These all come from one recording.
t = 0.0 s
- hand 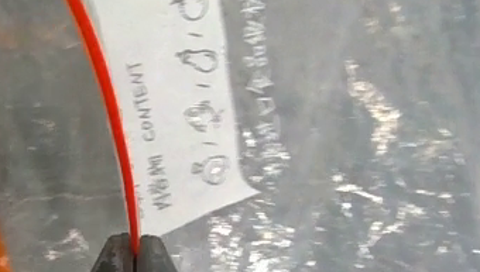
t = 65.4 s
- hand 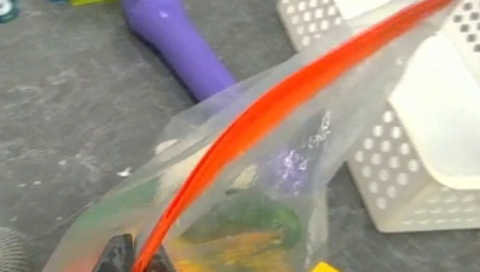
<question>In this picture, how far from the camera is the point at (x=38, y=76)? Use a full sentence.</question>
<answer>The point at (x=38, y=76) lies at roughly 47.9 cm from the camera.</answer>
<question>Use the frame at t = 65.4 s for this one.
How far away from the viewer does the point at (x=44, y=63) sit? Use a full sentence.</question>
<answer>From where the picture was taken, the point at (x=44, y=63) is about 49.0 cm away.</answer>
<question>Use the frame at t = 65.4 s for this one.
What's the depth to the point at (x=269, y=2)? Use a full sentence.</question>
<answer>Measured from the camera, the point at (x=269, y=2) is 64.3 cm away.</answer>
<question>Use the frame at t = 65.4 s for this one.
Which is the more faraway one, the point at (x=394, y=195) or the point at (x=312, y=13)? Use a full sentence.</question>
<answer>Comparing the point at (x=394, y=195) with the point at (x=312, y=13), the object at greater depth is the point at (x=312, y=13).</answer>
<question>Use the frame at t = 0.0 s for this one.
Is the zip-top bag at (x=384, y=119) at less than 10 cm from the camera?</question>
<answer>nope</answer>
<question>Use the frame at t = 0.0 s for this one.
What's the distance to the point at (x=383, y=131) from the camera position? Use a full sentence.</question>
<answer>Looking through the camera, the point at (x=383, y=131) is about 25.9 cm away.</answer>
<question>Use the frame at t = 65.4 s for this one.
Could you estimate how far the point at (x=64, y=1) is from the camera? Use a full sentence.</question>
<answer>The depth at the point at (x=64, y=1) is 54.8 cm.</answer>
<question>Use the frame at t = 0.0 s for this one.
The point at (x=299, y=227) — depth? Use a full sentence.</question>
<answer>The estimated depth of the point at (x=299, y=227) from the camera is 23.5 cm.</answer>
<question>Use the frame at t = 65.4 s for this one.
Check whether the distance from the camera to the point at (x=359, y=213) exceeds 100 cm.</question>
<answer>nope</answer>
